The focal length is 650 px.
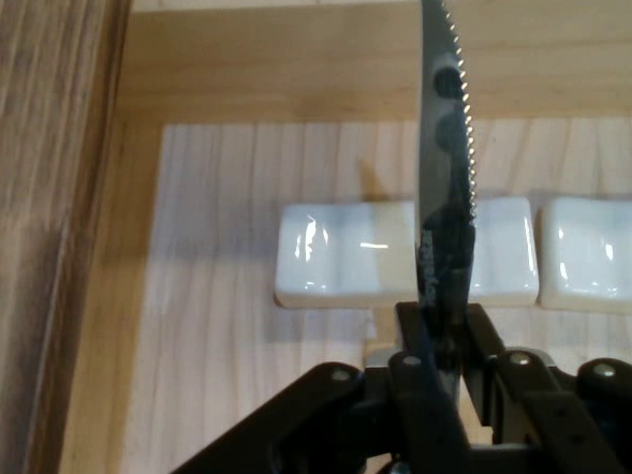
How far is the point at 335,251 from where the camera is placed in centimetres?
26.5

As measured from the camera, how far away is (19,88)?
0.204 m

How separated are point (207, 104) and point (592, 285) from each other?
7.02 inches

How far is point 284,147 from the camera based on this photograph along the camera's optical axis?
30.4cm

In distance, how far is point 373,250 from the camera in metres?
0.263

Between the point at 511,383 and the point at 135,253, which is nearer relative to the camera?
the point at 511,383

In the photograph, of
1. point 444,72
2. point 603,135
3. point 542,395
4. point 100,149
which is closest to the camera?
point 542,395

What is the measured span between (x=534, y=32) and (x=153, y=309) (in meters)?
0.193

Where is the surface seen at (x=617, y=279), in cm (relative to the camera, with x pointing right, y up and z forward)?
(11.5, -1.6, 24.7)

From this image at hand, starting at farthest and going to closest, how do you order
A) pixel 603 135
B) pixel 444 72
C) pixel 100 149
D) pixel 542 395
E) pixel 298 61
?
1. pixel 603 135
2. pixel 298 61
3. pixel 100 149
4. pixel 444 72
5. pixel 542 395

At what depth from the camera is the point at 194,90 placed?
0.280 meters

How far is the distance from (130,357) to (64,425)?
0.332 feet

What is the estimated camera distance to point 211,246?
296 millimetres

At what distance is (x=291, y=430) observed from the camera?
0.374 ft

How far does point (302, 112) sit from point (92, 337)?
13.7 centimetres

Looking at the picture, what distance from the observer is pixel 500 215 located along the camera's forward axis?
0.264 m

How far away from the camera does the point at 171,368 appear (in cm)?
28.2

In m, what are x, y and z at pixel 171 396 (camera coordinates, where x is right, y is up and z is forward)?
(-0.061, -0.068, 0.278)

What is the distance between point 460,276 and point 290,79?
0.136 metres

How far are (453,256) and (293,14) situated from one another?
11.2 cm

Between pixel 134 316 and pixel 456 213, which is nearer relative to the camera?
pixel 456 213

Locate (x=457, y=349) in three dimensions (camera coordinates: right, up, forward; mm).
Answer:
(37, -29, 170)

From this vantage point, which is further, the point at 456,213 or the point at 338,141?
the point at 338,141
